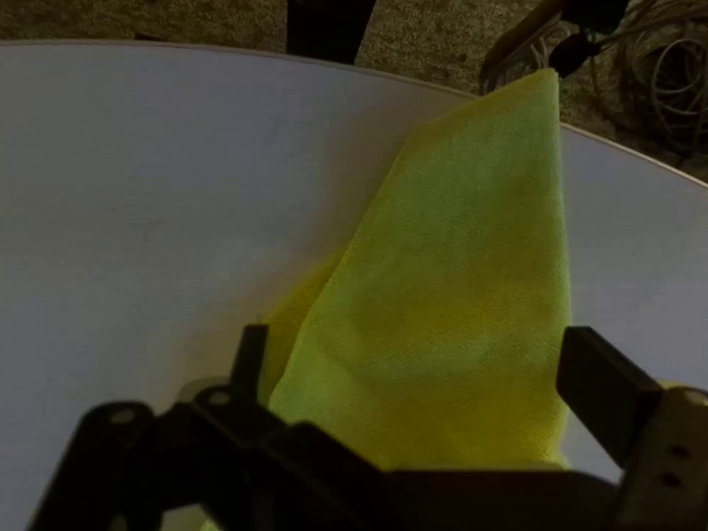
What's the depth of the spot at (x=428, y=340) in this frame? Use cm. 24.4 centimeters
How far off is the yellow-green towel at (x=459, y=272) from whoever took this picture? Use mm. 245 millimeters
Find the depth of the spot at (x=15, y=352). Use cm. 23.2 centimeters
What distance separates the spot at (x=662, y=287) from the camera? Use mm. 266 millimeters
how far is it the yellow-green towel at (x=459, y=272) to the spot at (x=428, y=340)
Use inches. 1.3 inches
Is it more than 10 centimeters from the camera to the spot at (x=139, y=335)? yes
